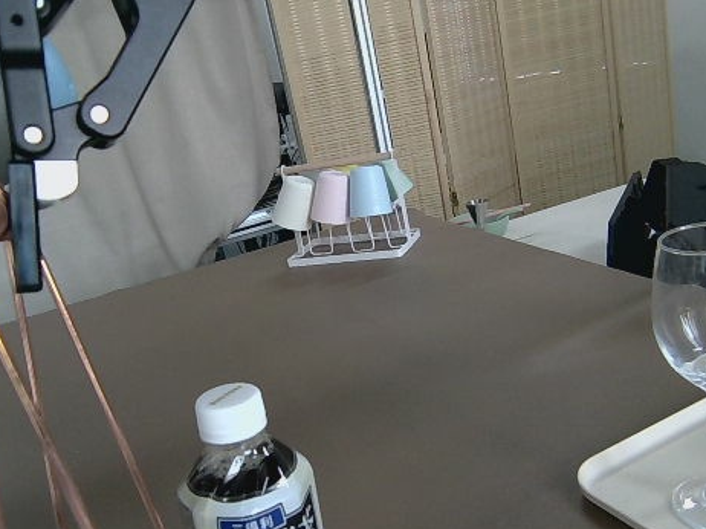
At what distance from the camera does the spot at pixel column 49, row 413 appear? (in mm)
893mm.
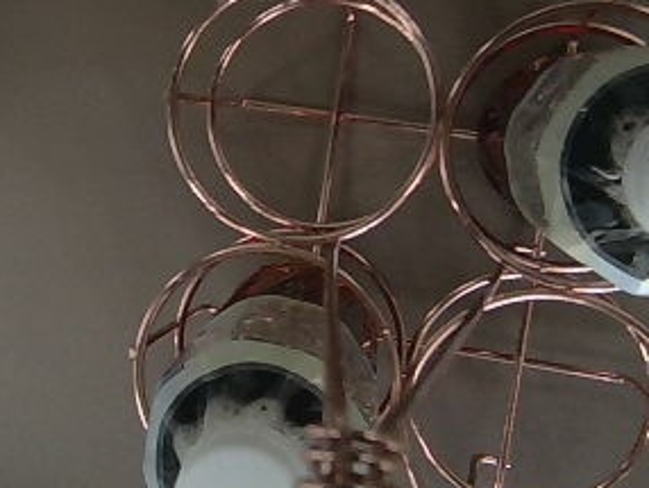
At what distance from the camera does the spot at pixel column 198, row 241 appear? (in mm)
468mm.
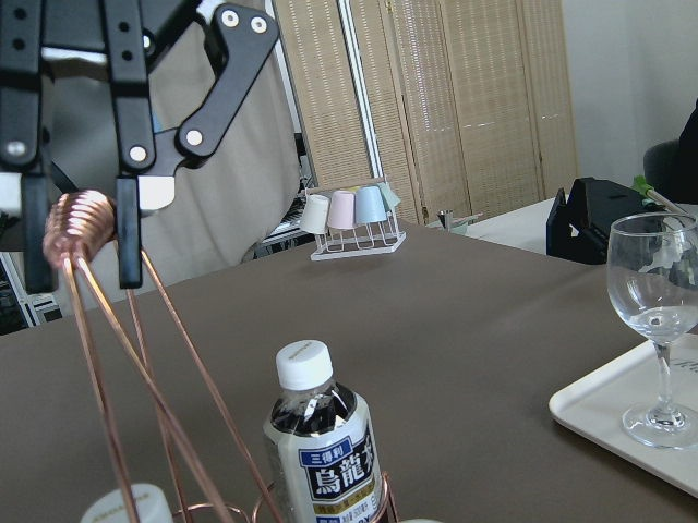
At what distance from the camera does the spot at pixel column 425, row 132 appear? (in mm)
2053mm.
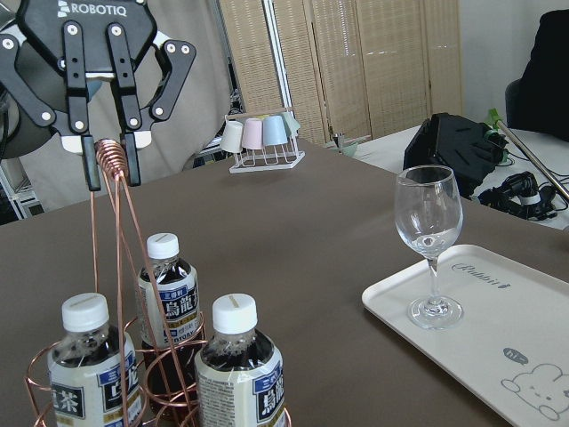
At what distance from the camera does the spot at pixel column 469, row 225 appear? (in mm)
736mm.
